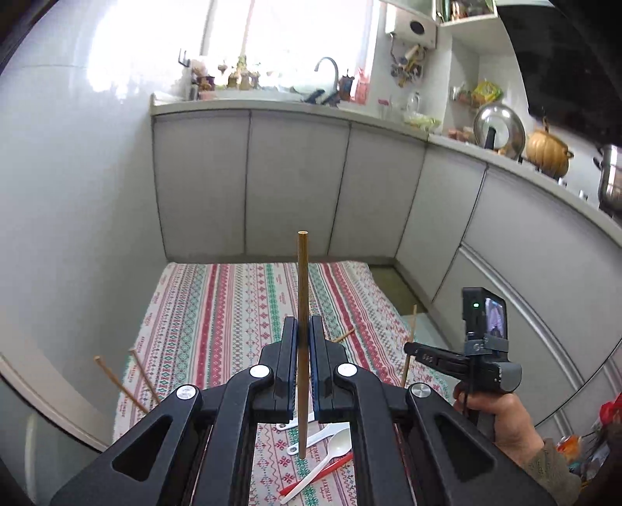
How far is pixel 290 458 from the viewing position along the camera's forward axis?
26.6cm

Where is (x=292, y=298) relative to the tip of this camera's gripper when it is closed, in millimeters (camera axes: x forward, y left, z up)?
(442, 27, -51)

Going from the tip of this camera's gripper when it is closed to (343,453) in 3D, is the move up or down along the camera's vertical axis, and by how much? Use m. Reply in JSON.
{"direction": "down", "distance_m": 0.255}

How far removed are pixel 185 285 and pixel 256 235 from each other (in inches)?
21.83

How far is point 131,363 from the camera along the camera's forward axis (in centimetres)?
34.0

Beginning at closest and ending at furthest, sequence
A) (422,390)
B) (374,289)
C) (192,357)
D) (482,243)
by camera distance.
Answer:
(422,390) < (192,357) < (374,289) < (482,243)

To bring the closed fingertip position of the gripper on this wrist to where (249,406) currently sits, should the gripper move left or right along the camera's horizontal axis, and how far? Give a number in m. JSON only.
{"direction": "left", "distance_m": 0.017}

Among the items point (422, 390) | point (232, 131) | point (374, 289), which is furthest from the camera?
point (232, 131)

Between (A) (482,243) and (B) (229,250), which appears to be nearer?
(A) (482,243)

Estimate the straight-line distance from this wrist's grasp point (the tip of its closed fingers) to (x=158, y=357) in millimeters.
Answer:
397

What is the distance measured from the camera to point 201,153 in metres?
0.82

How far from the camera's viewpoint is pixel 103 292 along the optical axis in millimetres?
494

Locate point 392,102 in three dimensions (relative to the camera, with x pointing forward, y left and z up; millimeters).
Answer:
(1214, -575, 1036)

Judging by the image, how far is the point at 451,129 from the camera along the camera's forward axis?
1.11 meters

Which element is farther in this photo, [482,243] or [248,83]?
[248,83]

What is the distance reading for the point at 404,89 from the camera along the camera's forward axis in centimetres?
120.6

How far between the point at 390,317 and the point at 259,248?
0.73 m

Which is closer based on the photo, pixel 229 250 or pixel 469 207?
pixel 469 207

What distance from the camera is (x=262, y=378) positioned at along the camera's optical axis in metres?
0.07

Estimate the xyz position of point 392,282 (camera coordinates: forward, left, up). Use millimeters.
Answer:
(1235, -478, -107)

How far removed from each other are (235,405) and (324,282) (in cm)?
58.1

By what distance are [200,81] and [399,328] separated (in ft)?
5.13

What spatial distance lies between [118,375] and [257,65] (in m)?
1.70

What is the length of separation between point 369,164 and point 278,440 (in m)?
1.03

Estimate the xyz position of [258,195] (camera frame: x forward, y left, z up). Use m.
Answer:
(0.963, 0.190, 0.283)

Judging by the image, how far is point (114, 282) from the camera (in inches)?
22.27

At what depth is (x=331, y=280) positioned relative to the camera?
64.9cm
